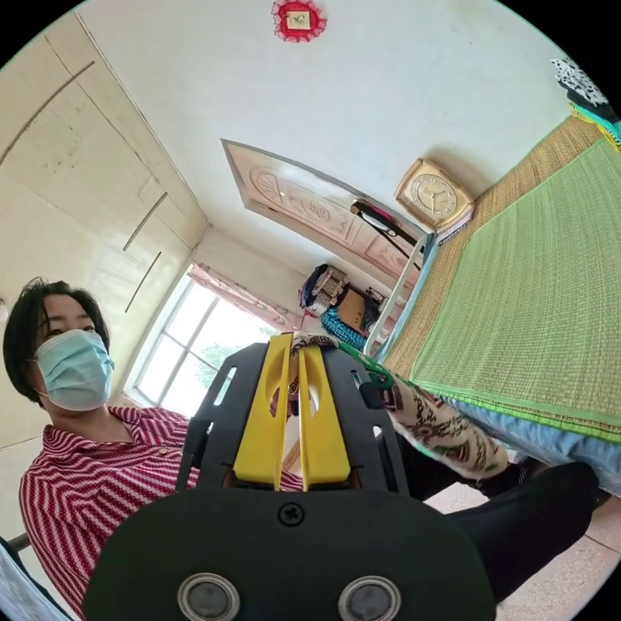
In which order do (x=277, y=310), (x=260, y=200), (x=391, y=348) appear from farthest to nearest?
1. (x=277, y=310)
2. (x=260, y=200)
3. (x=391, y=348)

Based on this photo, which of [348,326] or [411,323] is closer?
[411,323]

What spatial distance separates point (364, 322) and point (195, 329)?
223.9 centimetres

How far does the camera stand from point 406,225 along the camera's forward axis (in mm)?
1221

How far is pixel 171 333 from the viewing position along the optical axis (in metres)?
2.815

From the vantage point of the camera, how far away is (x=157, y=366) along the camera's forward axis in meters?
2.723

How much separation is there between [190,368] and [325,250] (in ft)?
7.712

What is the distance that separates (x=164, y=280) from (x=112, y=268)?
0.892 m

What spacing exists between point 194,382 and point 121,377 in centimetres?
118.8

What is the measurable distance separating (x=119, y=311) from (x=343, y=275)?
254.6cm

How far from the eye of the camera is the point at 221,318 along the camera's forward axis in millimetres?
2863

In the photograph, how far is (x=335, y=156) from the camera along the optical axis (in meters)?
1.076

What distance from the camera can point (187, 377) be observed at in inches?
106.75

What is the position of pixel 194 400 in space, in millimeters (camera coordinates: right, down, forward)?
(-1621, 1231, 2663)

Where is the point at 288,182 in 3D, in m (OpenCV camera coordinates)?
(-0.138, -0.943, 1.502)

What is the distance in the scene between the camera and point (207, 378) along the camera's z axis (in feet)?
8.951

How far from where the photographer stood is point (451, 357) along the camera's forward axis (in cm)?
48.8

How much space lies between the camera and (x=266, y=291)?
2.768 metres

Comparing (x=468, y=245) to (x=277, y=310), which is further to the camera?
(x=277, y=310)

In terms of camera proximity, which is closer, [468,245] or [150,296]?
[468,245]

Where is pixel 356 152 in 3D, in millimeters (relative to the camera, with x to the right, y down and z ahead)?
(248, -799, 978)

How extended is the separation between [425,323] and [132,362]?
11.396 ft

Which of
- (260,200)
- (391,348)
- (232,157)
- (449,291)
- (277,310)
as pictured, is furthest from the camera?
(277,310)
